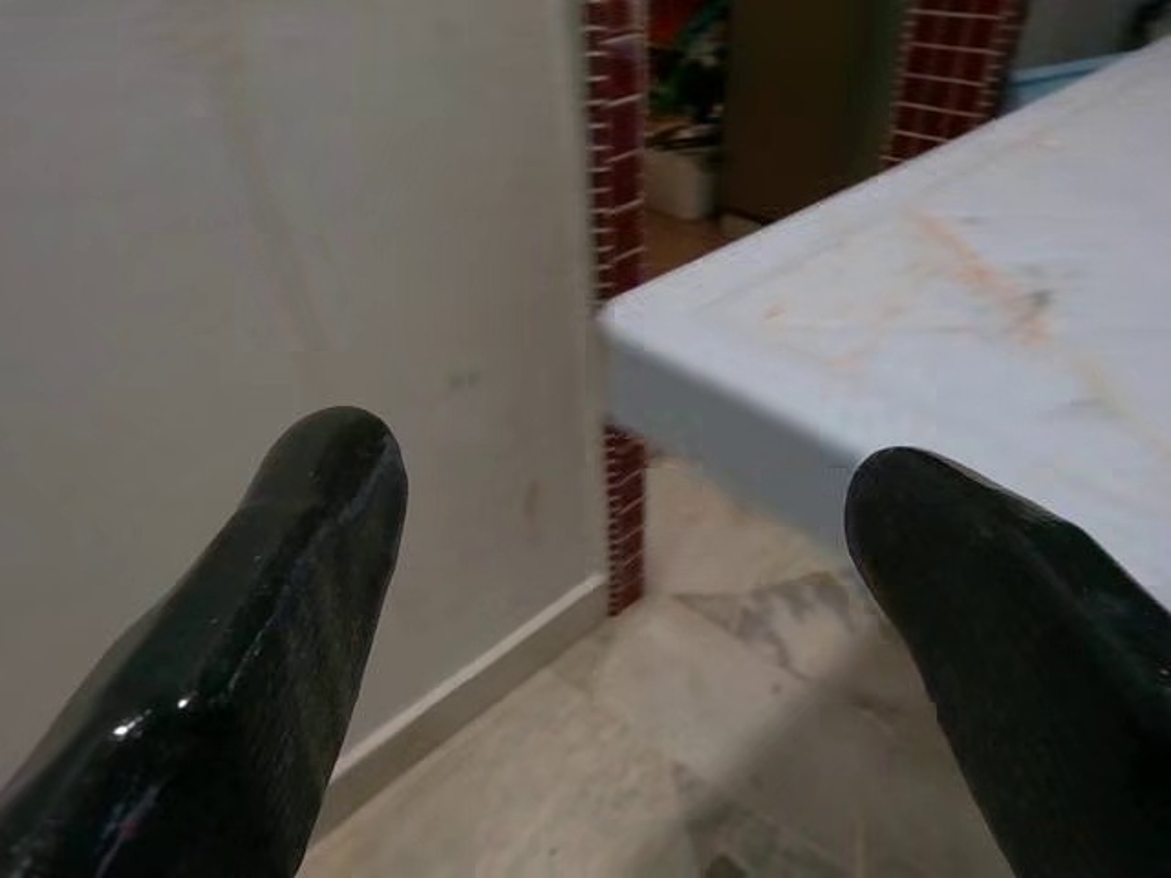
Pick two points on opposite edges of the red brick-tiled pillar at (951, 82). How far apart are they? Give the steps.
Physical size ≈ 16.5 cm
Endpoints: (898, 74), (999, 90)
Apparent size = √((999 - 898)² + (90 - 74)²) = 102 px
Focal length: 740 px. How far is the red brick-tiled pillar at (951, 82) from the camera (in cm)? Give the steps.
Distance = focal length × physical size / apparent size = 740 × 16.5 / 102 = 119.7 cm
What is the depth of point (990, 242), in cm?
31.3
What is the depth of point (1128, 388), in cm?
22.4
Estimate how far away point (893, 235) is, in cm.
32.2
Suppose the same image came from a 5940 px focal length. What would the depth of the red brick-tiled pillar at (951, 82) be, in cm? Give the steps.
Distance = focal length × physical size / apparent size = 5940 × 16.5 / 102 = 960.9 cm
